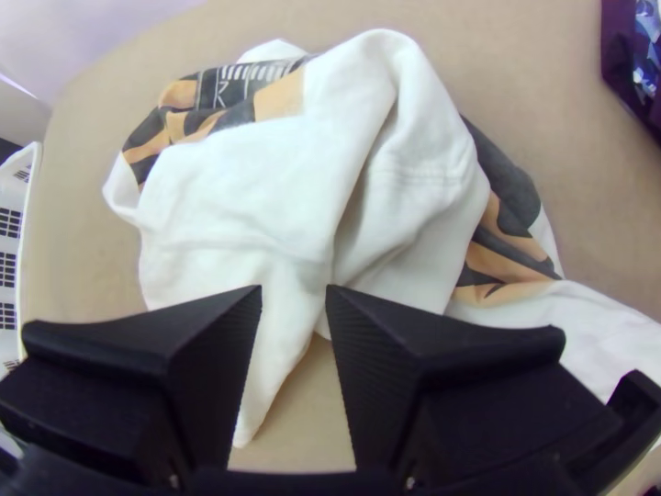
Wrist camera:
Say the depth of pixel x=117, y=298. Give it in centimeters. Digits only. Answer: 28.3
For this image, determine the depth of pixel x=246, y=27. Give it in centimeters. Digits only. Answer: 28.0
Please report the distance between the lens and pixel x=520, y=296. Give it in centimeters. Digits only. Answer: 16.1
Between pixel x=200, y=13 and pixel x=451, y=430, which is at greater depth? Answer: pixel x=200, y=13
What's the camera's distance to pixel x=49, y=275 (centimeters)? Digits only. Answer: 33.2
